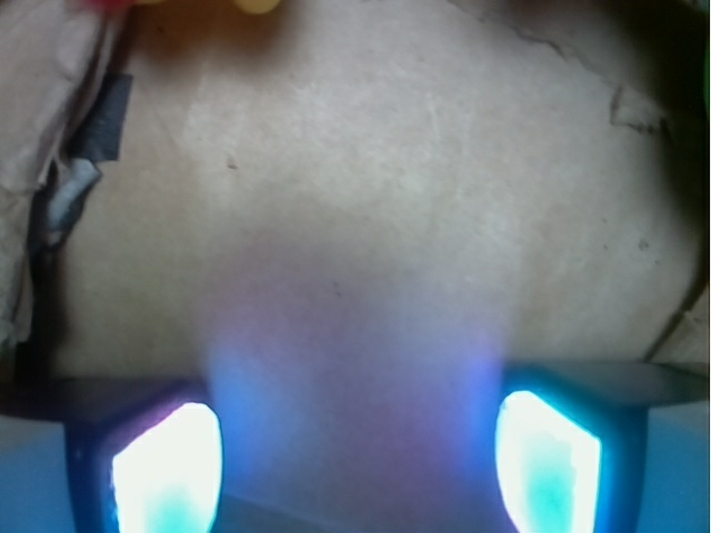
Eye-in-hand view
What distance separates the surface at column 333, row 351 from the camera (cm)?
Around 7.3 cm
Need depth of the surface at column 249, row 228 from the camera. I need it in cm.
Around 7.3 cm
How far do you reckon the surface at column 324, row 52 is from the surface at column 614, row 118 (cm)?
Around 5.8 cm
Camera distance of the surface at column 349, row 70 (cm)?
Around 7.0 cm
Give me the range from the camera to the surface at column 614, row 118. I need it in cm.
Around 6.7 cm
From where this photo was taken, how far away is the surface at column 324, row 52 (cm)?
Around 7.0 cm
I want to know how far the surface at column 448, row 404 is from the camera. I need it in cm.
Around 7.2 cm
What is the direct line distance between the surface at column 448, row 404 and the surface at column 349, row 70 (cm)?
Around 6.9 cm
